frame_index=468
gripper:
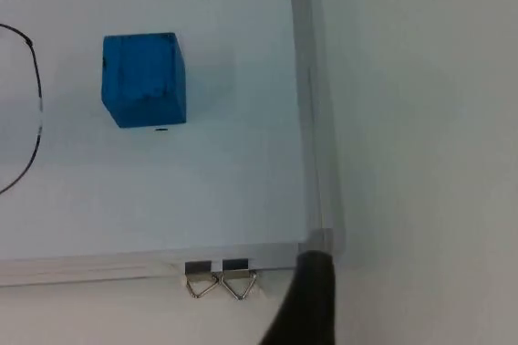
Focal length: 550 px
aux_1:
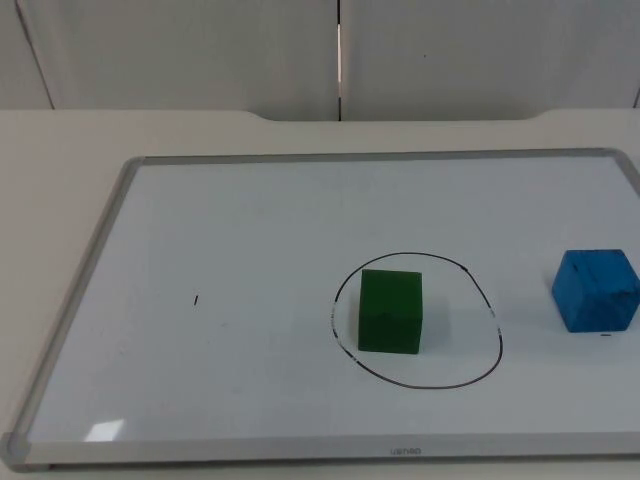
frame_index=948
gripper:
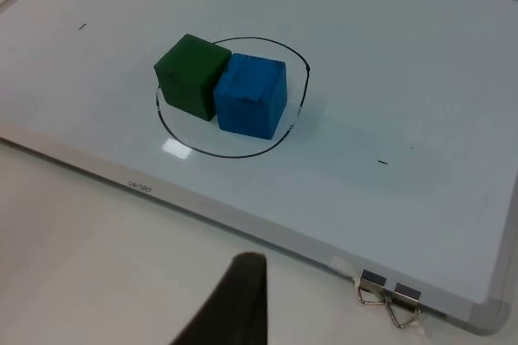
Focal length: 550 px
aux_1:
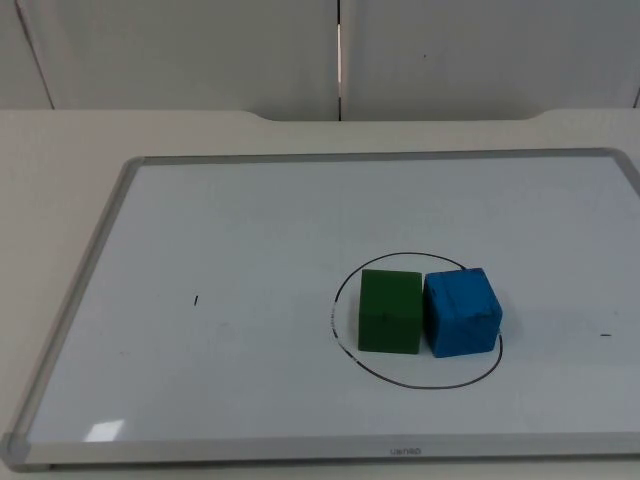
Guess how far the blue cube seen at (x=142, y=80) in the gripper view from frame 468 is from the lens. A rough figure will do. It's 363 mm away.
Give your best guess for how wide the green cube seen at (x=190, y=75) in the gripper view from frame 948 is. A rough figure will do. 55 mm
